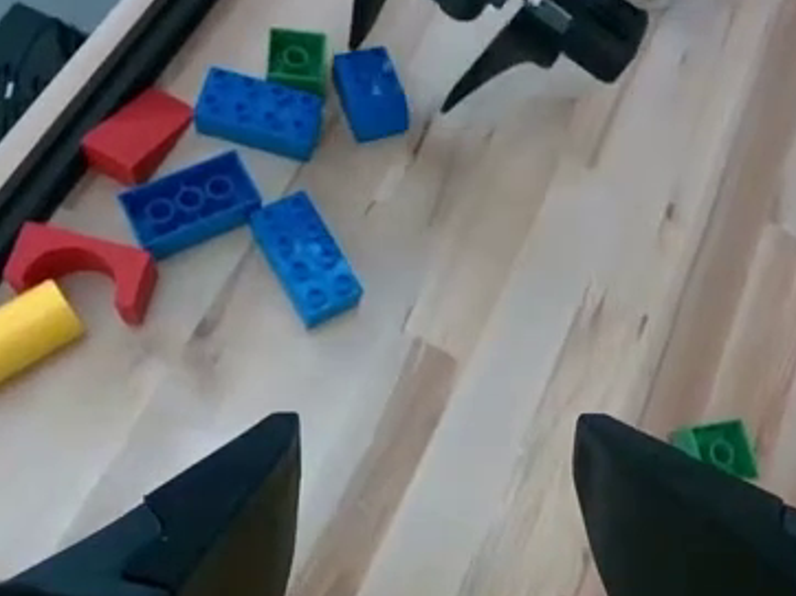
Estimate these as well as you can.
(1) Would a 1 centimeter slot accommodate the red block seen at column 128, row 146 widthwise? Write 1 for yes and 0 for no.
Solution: 0
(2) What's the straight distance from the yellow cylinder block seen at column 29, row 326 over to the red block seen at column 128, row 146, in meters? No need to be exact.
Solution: 0.10 meters
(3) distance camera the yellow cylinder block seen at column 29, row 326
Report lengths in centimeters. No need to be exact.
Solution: 32 centimeters
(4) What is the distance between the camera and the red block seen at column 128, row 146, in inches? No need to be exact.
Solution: 14 inches
